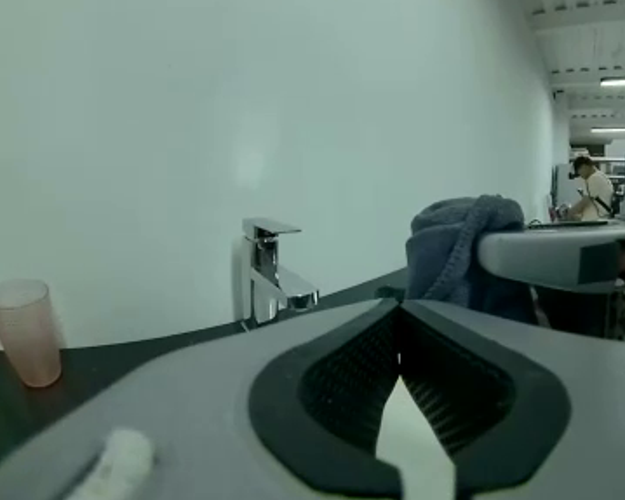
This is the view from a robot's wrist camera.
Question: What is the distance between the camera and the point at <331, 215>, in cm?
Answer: Somewhere near 52.1 centimetres.

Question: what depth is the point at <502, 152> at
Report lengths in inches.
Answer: Approximately 42.6 inches.

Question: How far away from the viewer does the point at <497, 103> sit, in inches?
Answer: Estimated at 38.1 inches.

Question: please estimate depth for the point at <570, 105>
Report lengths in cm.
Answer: Maybe 235.0 centimetres.

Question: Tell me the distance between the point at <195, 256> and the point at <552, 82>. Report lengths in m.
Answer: I'd say 4.363 metres.

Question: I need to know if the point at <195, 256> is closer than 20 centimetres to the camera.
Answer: No

